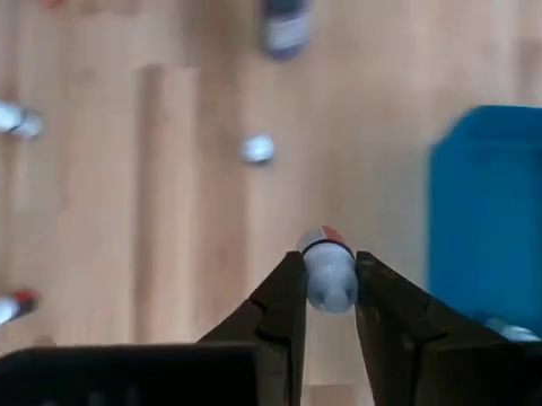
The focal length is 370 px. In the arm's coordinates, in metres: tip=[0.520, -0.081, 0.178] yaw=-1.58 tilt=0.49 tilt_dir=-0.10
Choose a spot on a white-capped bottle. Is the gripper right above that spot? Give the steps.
White-capped bottle: at (332, 285)
Where the gripper would land: (331, 266)
Gap right in the image ≈ -0.002 m
Gap up in the image ≈ -0.004 m
Image right, in the arm's axes = (cos(yaw), sin(yaw)) = (cos(-1.58), sin(-1.58)) = (-0.009, -1.000)
Image up, in the arm's axes = (-sin(yaw), cos(yaw)) = (1.000, -0.009)
Move = gap right × image right + gap up × image up = -0.002 × (-0.009, -1.000) + (-0.004) × (1.000, -0.009) = (-0.004, 0.002) m
Goal = tip + move = (0.520, -0.081) + (-0.004, 0.002) = (0.516, -0.079) m
Length of the move = √((-0.004)² + 0.002²) = 0.004 m
Lined up (within 0.02 m)? 0.004 < 0.02, so yes
